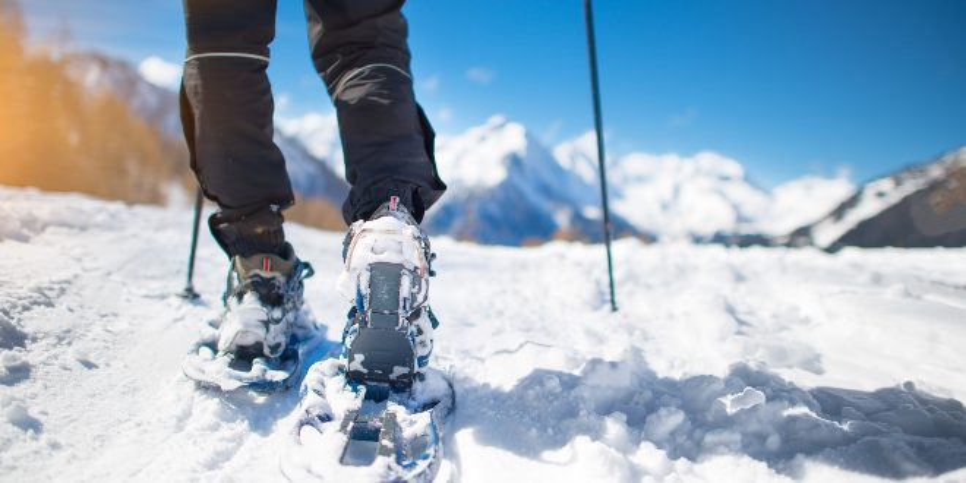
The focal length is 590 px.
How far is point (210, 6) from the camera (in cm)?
86.3
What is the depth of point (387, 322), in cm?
79.4
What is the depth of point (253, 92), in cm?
89.7
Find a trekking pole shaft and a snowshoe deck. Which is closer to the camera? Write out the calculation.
Trekking pole shaft: pixel (193, 246), depth: about 142.4 cm
Snowshoe deck: pixel (242, 368), depth: about 89.8 cm
Compare the depths: 89.8 < 142.4
Answer: snowshoe deck
